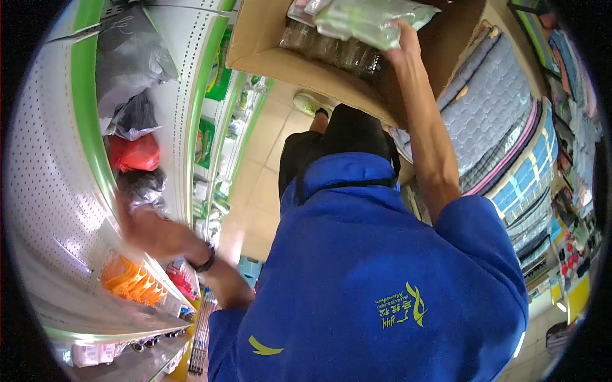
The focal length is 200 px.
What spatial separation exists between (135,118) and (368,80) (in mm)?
782

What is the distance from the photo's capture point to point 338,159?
439mm

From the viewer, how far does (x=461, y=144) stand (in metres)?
0.73

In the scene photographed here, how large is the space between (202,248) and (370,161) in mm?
381

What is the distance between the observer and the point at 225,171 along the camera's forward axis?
1.53 m

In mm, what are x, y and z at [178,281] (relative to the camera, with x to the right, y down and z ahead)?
(-1514, 1079, 1675)

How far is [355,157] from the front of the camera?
44.0 centimetres

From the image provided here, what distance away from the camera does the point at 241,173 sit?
1780 mm

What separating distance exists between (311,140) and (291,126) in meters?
0.77

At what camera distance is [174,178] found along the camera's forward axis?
2.006 ft

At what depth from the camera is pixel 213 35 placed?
11.17 inches

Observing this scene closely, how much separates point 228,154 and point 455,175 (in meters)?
1.46

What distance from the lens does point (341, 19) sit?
0.28 meters

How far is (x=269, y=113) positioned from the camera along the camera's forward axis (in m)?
1.26

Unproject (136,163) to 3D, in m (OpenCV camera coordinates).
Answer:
(-0.588, -0.084, 0.467)

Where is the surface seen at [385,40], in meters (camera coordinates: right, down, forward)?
(0.138, -0.271, 0.264)

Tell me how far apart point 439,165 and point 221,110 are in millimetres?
823

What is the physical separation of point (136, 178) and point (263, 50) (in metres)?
0.60
